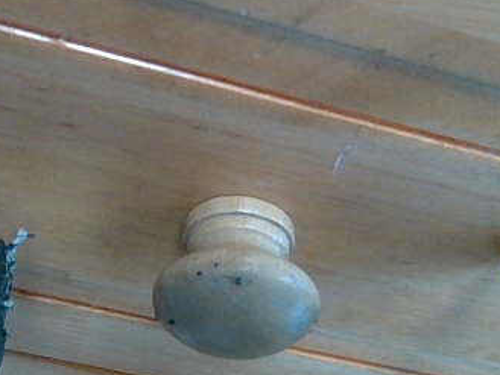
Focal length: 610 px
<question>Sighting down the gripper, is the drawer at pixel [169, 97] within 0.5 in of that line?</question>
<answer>No.</answer>
